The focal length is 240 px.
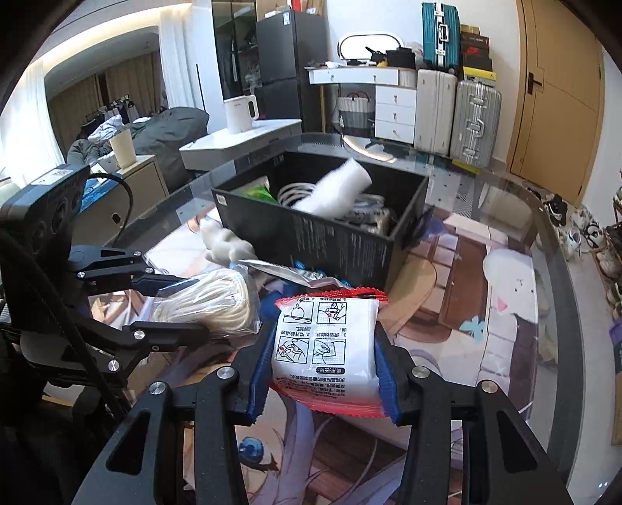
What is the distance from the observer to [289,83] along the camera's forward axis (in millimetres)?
1765

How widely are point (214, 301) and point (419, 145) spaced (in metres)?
2.00

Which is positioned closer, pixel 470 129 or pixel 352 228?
pixel 352 228

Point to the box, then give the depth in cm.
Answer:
(322, 237), 16.4 cm

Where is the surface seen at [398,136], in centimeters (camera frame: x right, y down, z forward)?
(63.3, -110.3, 169.9)

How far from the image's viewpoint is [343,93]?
2010mm

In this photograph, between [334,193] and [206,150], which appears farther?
[206,150]

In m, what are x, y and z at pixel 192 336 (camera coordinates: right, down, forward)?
(-0.085, 0.044, 0.135)

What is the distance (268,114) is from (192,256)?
2.57m

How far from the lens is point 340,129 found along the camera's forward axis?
6.808 ft

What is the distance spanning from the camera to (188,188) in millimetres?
414

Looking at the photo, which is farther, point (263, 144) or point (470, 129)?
point (470, 129)

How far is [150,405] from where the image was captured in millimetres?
53

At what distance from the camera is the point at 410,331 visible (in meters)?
0.17

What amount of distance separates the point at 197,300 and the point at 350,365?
0.379 ft

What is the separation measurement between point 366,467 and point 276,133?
1373 millimetres

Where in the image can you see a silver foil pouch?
[283, 272]

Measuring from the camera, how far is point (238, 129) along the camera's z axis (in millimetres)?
1157

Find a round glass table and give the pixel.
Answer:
(552, 249)

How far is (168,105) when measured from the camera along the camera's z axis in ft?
7.53
